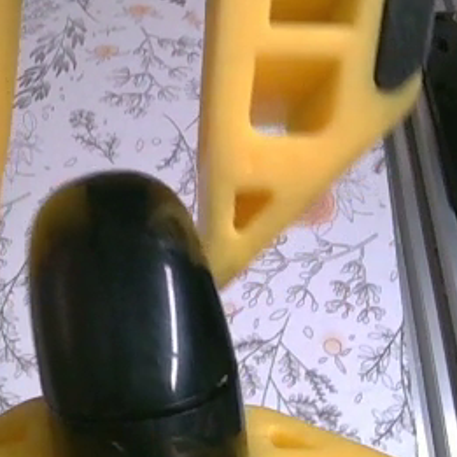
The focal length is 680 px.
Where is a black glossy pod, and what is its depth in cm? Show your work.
Pixel: (139, 368)
Edge pixels: (48, 401), (236, 367)
Size in pixels = √((236 − 48)² + (401 − 367)²) = 191 px
Real size ≈ 1.9 cm
Depth = focal length × real size ÷ size in pixels = 680 × 1.9 ÷ 191 = 6.8 cm
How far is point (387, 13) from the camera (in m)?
0.081
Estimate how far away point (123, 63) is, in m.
0.491
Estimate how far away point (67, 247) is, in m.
0.071
